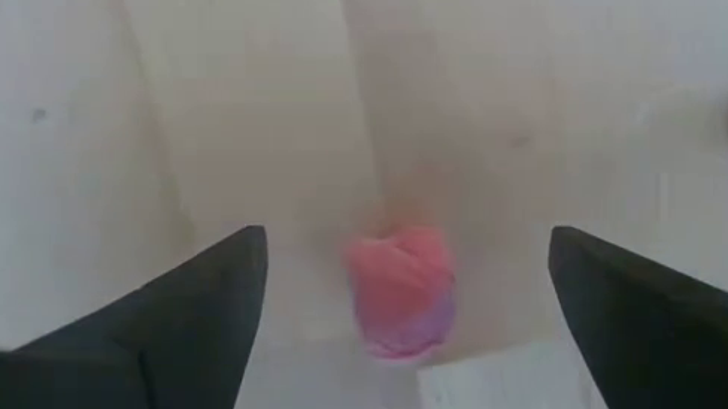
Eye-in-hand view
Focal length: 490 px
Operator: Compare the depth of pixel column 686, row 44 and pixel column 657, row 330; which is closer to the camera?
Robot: Pixel column 657, row 330
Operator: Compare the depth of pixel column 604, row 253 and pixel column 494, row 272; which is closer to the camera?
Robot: Pixel column 604, row 253
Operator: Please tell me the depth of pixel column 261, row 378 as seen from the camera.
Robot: 0.116 m
